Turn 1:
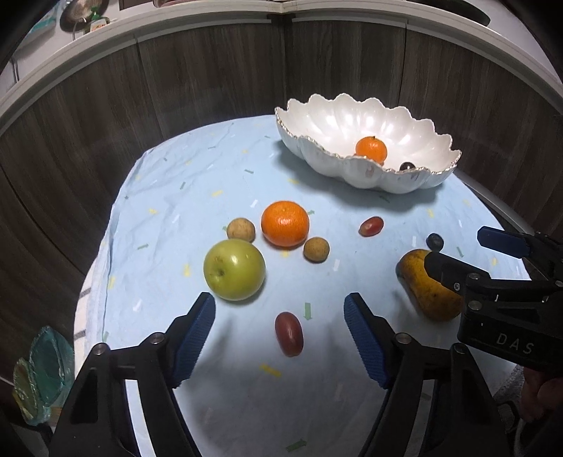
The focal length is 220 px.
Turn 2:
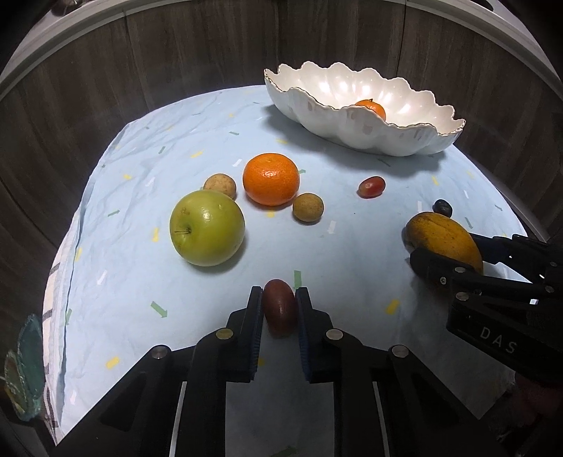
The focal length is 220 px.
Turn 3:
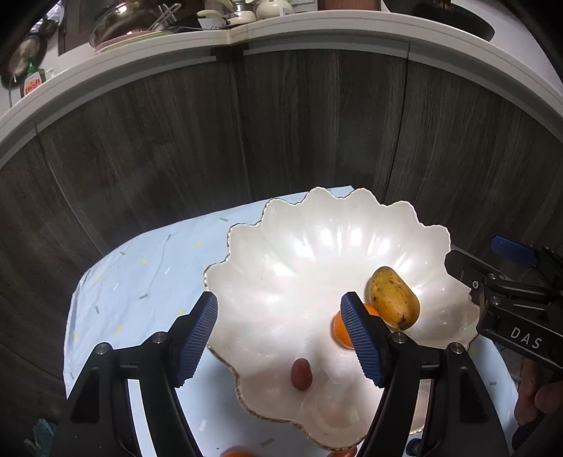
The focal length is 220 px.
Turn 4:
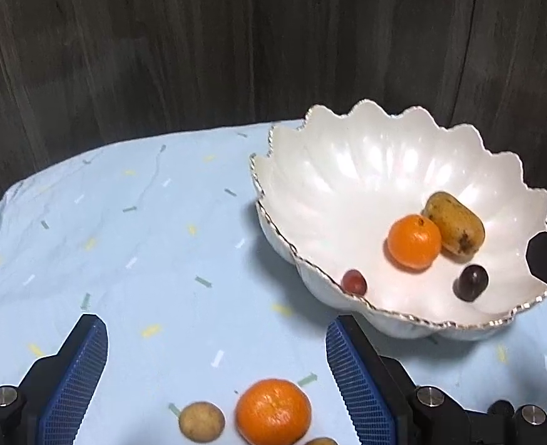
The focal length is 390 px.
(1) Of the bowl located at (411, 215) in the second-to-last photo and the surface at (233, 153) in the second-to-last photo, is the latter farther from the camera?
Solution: yes
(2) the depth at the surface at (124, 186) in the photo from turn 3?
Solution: 33.4cm
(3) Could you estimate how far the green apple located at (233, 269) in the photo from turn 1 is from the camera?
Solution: 14.9cm
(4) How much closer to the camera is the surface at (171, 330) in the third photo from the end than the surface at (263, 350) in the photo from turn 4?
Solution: 14.9cm
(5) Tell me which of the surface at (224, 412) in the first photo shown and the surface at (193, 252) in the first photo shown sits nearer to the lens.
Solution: the surface at (224, 412) in the first photo shown
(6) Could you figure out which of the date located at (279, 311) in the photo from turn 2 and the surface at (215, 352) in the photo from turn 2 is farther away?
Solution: the date located at (279, 311) in the photo from turn 2
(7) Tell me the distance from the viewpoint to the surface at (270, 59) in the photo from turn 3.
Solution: 33.1cm
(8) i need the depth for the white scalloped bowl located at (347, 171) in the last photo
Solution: 40.1cm
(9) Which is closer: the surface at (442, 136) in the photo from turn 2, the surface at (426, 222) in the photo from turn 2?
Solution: the surface at (426, 222) in the photo from turn 2
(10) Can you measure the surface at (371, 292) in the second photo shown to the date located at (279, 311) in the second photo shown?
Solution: 6.4cm
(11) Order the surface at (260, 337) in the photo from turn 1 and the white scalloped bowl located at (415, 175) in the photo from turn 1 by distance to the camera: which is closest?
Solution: the surface at (260, 337) in the photo from turn 1
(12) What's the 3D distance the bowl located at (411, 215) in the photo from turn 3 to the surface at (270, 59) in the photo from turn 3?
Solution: 39.5cm
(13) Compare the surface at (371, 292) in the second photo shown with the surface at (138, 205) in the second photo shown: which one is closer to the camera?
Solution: the surface at (371, 292) in the second photo shown
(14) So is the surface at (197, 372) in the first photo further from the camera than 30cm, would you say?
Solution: no
